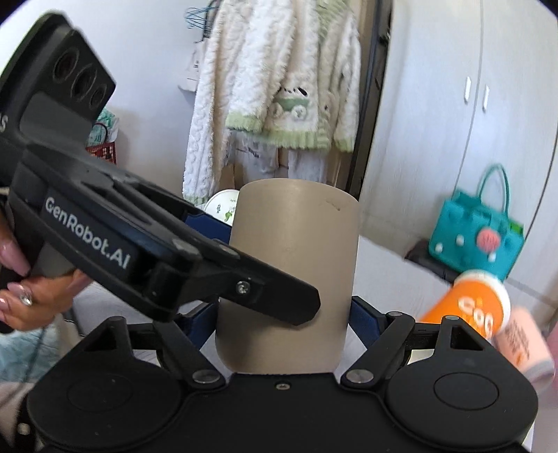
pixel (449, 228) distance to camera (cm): 66
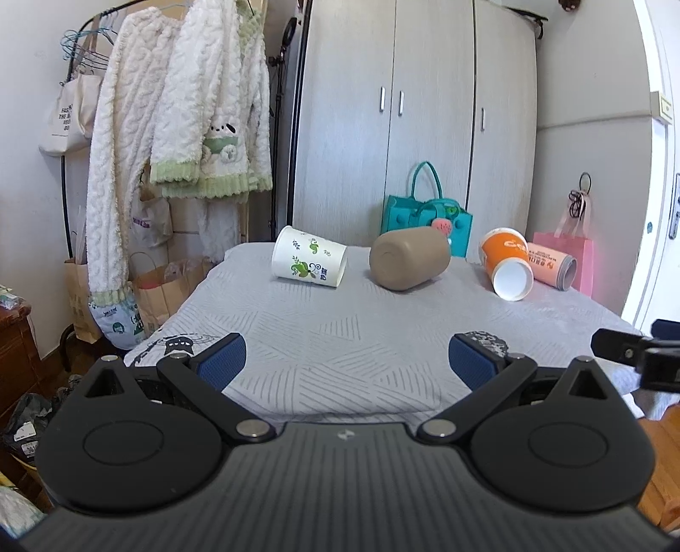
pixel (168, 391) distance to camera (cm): 8
